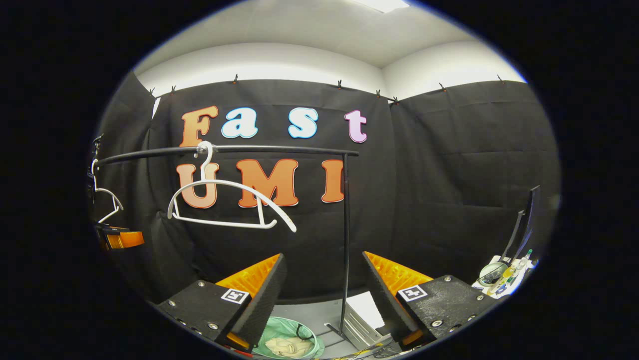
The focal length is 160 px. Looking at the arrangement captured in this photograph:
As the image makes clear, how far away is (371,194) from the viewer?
1220 mm

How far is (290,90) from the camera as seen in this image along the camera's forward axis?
991 millimetres

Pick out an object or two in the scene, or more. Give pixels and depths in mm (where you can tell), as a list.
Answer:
- hamper [280,328]
- hanger [226,205]
- garment [289,346]
- rail [260,148]: 375 mm

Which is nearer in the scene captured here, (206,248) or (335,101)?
(206,248)

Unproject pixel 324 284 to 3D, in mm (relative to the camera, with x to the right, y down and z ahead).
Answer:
(38, 991, 1132)

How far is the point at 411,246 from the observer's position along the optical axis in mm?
1128

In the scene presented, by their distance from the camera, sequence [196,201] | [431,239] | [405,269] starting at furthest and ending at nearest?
[431,239], [196,201], [405,269]

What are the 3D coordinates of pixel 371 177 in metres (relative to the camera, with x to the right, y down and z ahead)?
(0.403, -0.056, 1.215)

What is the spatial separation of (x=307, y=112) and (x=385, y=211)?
109.5cm

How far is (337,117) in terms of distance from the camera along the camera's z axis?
1106 millimetres

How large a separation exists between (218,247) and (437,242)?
1615 mm

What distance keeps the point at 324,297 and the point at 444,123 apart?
201.9cm

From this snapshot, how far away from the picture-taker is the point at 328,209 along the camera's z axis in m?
1.10

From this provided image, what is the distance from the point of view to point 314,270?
1097mm

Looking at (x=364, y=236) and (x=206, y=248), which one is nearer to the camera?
(x=206, y=248)

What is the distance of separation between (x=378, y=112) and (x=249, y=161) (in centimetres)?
117.7

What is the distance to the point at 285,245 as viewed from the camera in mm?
1021

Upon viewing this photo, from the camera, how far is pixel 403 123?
1268 mm
